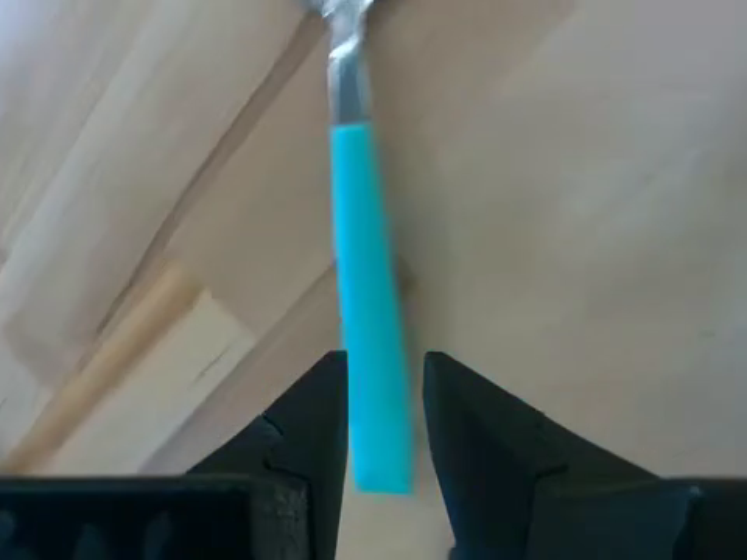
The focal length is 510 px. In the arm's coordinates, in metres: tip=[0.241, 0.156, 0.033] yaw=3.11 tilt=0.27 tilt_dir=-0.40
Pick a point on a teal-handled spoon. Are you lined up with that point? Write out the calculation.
Teal-handled spoon: at (364, 296)
Spot straight below the gripper: (406, 327)
Gap right in the picture ≈ -0.010 m
Gap up in the picture ≈ 0.010 m
Picture right, in the arm's axes = (cos(yaw), sin(yaw)) = (cos(3.11), sin(3.11)) = (-1.000, 0.032)
Picture up, in the arm's axes = (-sin(yaw), cos(yaw)) = (-0.032, -1.000)
Move = gap right × picture right + gap up × picture up = -0.010 × (-1.000, 0.032) + 0.010 × (-0.032, -1.000) = (0.010, -0.010) m
Target = tip + move = (0.241, 0.156) + (0.010, -0.010) = (0.251, 0.146) m
Distance to move = √(0.010² + (-0.010)²) = 0.014 m
Lined up (within 0.02 m)? 0.014 < 0.02, so yes
